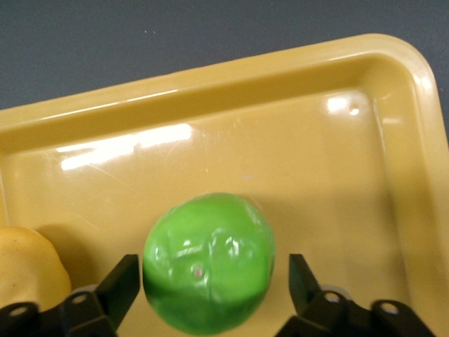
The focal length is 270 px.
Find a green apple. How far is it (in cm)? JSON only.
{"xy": [208, 260], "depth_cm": 12.1}
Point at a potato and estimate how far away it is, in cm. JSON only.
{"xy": [29, 267], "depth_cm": 15.9}
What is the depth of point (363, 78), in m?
0.180
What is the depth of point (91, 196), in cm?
20.1
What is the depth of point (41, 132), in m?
0.186
